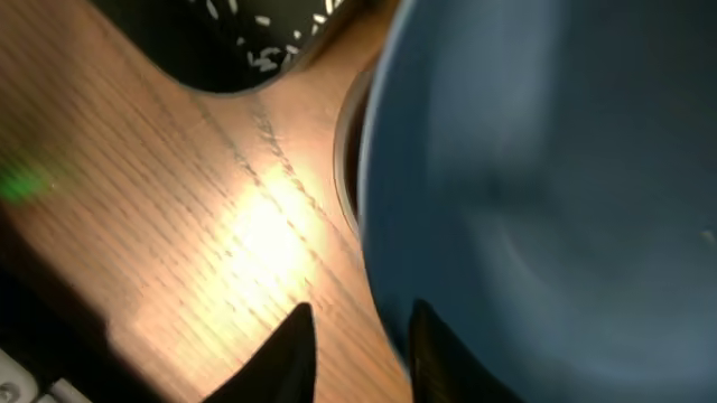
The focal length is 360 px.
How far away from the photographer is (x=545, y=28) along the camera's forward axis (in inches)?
4.25

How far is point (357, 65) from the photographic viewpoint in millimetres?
128

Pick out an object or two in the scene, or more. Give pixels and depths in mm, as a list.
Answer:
- deep-blue bowl (538, 168): 121 mm

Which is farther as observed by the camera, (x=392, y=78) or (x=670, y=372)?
(x=670, y=372)

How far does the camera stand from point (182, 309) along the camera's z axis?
6.24 inches

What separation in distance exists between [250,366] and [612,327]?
127 mm

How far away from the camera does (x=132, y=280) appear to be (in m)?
0.158

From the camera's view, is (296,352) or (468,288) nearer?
(296,352)

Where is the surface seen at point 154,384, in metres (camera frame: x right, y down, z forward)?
(-0.095, 0.087, 0.170)

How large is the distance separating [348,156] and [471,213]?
0.153 ft

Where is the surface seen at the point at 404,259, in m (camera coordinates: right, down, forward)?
(0.014, 0.016, 0.101)

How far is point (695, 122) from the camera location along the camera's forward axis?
4.54 inches

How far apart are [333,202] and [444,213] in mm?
45

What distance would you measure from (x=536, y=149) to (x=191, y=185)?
0.421 ft

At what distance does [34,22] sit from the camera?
0.137 m

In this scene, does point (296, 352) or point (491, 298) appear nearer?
point (296, 352)

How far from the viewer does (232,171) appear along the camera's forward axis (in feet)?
0.464

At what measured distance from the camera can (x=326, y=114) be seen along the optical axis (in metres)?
0.132
